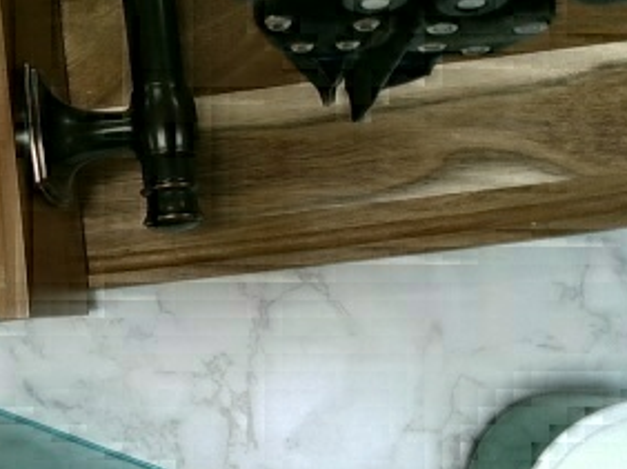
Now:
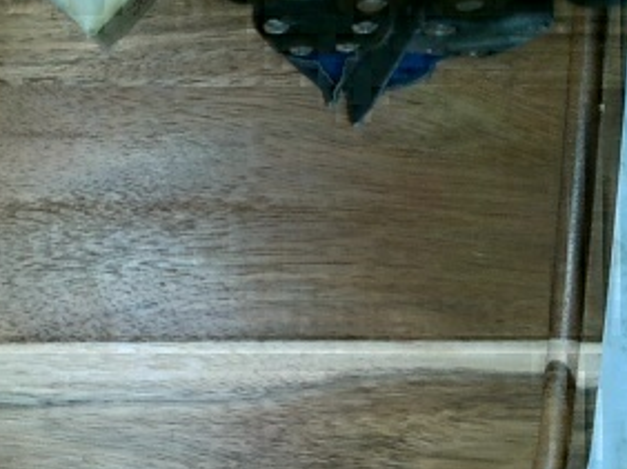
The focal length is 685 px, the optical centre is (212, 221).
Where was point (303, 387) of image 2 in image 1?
[580, 75]
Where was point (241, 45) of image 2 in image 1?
out of view
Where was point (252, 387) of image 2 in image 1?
[548, 79]
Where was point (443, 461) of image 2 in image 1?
out of view
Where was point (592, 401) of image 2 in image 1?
out of view
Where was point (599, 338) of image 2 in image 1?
out of view
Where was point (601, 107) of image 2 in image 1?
out of view
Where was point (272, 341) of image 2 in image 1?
[554, 49]
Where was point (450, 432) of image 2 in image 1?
out of view
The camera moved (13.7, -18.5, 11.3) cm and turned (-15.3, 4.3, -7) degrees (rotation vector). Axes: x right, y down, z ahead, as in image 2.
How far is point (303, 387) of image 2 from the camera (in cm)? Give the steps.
Match in image 1: (580, 75)
Lens distortion: small
Corrected for the turn = (580, 75) rotated by (15.3, -4.3, 7) degrees = (572, -75)
Disparity in y = -75 - 387 = -462 px
Pixels from centre = -75 - 221 = -296 px
Depth = (focal length * move down - pixels from centre * move ahead) / disparity = (685 * (-18.5) - (-296) * 11.3) / (-462) = (-12672.5 - (-3344.8)) / (-462) = -9327.7 / (-462) = 20.2 cm
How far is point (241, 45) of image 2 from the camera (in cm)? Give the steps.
Match in image 1: out of view, so can't triangulate
Estimated depth ≈ 18.7 cm
